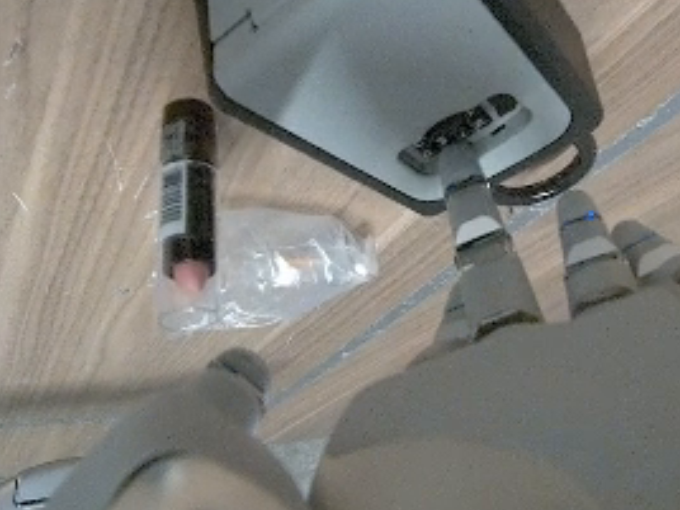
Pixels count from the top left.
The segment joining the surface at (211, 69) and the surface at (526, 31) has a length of nine centimetres.
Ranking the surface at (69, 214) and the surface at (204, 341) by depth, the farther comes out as the surface at (204, 341).
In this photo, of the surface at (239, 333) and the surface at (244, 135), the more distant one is the surface at (239, 333).
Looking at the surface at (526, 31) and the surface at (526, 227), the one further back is the surface at (526, 227).
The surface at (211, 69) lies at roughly sixteen centimetres from the camera.
